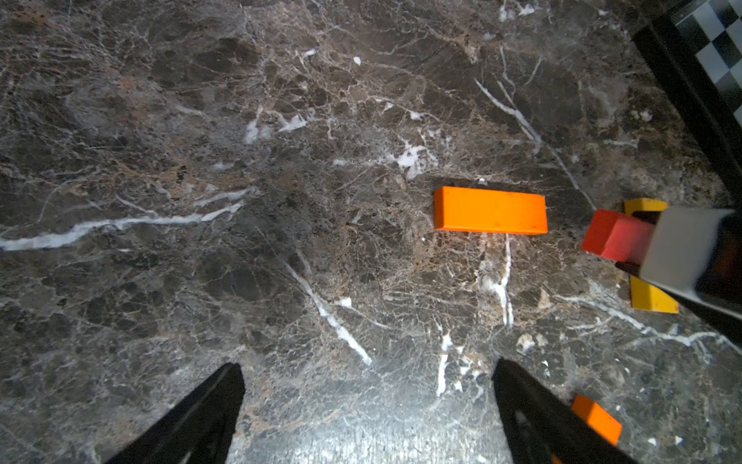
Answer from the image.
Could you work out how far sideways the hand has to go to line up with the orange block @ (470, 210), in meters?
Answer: right 0.078
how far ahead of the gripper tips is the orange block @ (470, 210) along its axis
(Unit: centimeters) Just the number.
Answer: 11.3
